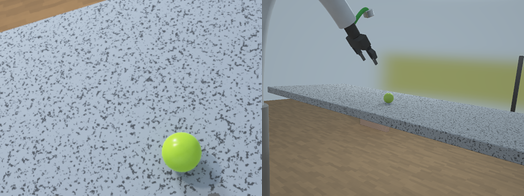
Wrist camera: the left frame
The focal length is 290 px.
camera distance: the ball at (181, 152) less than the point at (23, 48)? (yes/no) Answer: Yes.
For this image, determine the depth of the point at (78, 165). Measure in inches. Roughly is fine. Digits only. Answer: 14
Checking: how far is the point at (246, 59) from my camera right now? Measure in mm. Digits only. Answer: 382
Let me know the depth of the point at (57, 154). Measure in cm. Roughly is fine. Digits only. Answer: 37
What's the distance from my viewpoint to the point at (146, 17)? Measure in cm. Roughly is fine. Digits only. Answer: 47
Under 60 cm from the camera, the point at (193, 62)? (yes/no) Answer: Yes.
